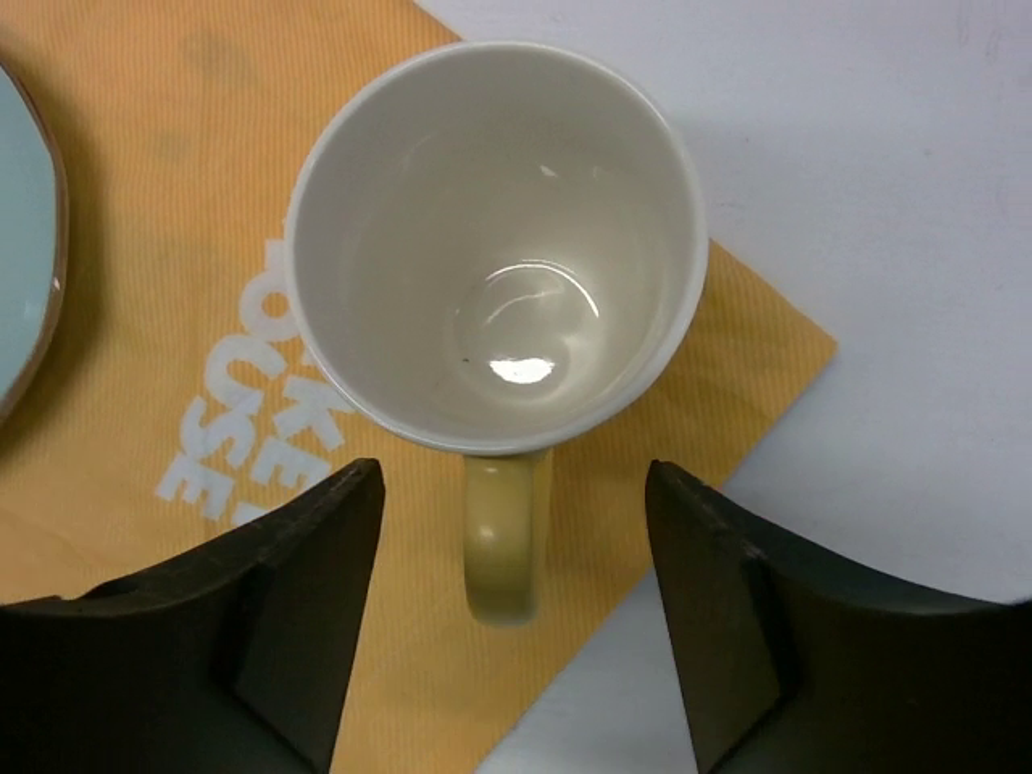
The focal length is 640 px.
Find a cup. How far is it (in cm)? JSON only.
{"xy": [495, 229], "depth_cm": 18.4}
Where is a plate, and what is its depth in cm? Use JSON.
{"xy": [34, 210], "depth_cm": 22.2}
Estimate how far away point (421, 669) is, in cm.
20.6
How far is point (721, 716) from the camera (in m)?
0.09
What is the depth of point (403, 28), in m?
0.23
